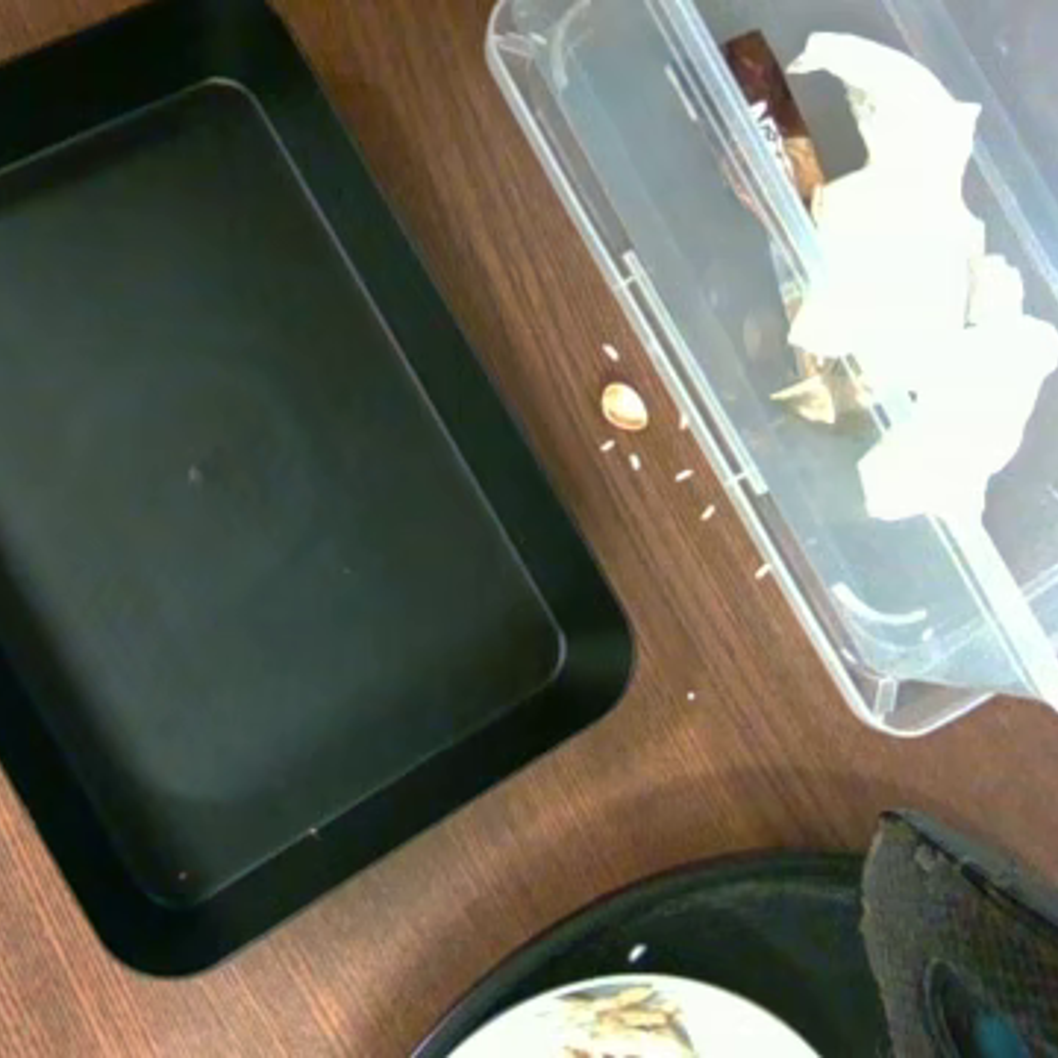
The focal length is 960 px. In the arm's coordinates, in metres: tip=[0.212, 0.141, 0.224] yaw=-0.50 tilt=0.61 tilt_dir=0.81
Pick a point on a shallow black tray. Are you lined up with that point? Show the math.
Shallow black tray: pixel (201, 468)
Where the gripper would land if lowered straight down: (279, 718)
Offset right in the picture ≈ -0.029 m
Offset up in the picture ≈ 0.084 m
Picture right, in the arm's axes = (cos(yaw), sin(yaw)) = (cos(-0.50), sin(-0.50)) = (0.878, -0.479)
Picture up, in the arm's axes = (-sin(yaw), cos(yaw)) = (0.479, 0.878)
Move = offset right × picture right + offset up × picture up = -0.029 × (0.878, -0.479) + 0.084 × (0.479, 0.878) = (0.015, 0.088) m
Target = tip + move = (0.212, 0.141) + (0.015, 0.088) = (0.227, 0.229) m
Length of the move = √(0.015² + 0.088²) = 0.089 m
Lined up (within 0.02 m)? 0.089 ≥ 0.02, so no
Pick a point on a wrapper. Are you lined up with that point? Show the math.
Wrapper: pixel (768, 74)
Where the gripper would land if lowered straight down: (279, 718)
Offset right in the picture ≈ 0.178 m
Offset up in the picture ≈ 0.242 m
Picture right, in the arm's axes = (cos(yaw), sin(yaw)) = (cos(-0.50), sin(-0.50)) = (0.878, -0.479)
Picture up, in the arm's axes = (-sin(yaw), cos(yaw)) = (0.479, 0.878)
Move = offset right × picture right + offset up × picture up = 0.178 × (0.878, -0.479) + 0.242 × (0.479, 0.878) = (0.272, 0.127) m
Target = tip + move = (0.212, 0.141) + (0.272, 0.127) = (0.484, 0.268) m
Length of the move = √(0.272² + 0.127²) = 0.300 m
Lined up (within 0.02 m)? 0.300 ≥ 0.02, so no
